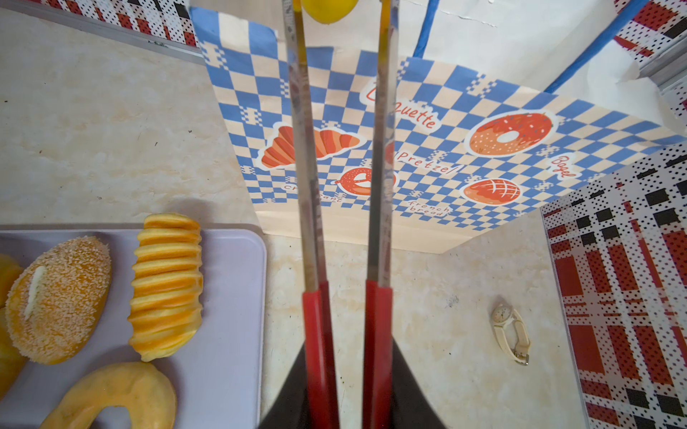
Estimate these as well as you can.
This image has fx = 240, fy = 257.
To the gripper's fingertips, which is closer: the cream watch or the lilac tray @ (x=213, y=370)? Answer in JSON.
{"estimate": "lilac tray"}
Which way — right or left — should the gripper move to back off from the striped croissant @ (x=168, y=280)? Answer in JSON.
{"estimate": "right"}
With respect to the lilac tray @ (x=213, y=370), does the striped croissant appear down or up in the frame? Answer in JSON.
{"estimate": "up"}
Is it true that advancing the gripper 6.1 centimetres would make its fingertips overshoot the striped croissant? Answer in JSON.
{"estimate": false}
